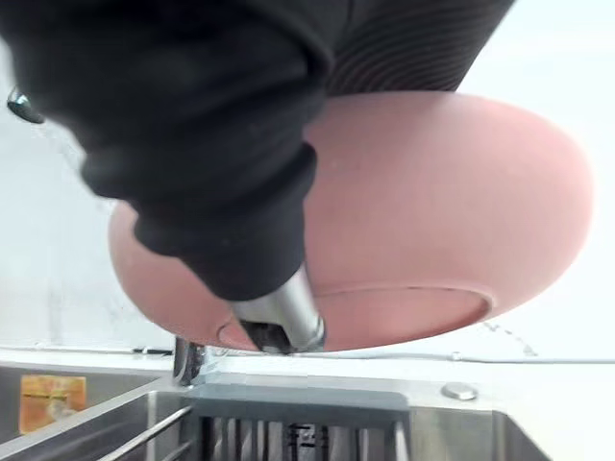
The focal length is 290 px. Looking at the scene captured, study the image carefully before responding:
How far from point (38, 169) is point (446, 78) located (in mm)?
804

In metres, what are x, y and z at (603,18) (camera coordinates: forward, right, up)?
(0.395, 0.433, 0.319)

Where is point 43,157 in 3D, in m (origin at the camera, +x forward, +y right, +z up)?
(0.614, -0.543, 0.180)

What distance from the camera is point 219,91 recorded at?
0.046m

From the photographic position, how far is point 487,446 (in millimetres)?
207

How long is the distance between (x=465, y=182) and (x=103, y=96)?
0.275 ft

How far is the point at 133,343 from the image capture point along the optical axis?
0.481 meters

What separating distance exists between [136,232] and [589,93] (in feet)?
1.862

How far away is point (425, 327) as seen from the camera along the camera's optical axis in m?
0.195

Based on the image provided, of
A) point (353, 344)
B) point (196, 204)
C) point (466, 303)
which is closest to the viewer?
point (196, 204)

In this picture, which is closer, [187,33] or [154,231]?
[187,33]

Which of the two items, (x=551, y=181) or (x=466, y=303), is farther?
(x=466, y=303)

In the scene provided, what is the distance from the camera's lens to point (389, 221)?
0.085 metres

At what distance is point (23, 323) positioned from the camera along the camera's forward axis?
0.548 m

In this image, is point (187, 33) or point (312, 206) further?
point (312, 206)

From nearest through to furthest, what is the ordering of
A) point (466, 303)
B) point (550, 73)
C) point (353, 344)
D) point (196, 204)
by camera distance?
point (196, 204) < point (466, 303) < point (353, 344) < point (550, 73)

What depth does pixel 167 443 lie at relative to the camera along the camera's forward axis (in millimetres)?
256

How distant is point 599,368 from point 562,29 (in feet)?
1.494

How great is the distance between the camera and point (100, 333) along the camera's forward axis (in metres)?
0.502

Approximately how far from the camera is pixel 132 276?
0.109m

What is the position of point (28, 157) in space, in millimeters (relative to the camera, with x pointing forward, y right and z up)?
(615, -578, 181)

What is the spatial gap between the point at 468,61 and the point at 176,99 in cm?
7.2

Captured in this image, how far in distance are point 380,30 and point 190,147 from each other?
50 mm
